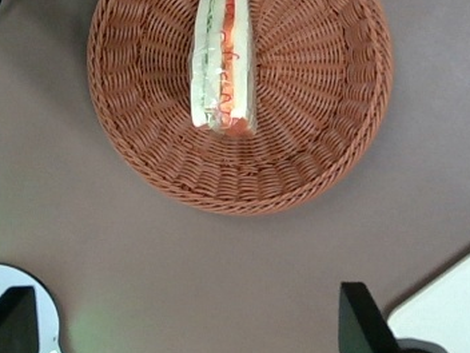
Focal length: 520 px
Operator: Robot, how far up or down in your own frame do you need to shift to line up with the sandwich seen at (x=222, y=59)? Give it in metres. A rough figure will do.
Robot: 0.05 m up.
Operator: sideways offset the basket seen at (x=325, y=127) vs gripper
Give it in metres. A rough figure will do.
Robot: 0.09 m right.
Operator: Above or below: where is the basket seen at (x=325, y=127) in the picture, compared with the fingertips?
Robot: Above.
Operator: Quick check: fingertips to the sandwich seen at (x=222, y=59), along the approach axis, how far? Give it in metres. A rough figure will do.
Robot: 0.31 m.
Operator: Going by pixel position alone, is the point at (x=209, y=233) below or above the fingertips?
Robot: Above.
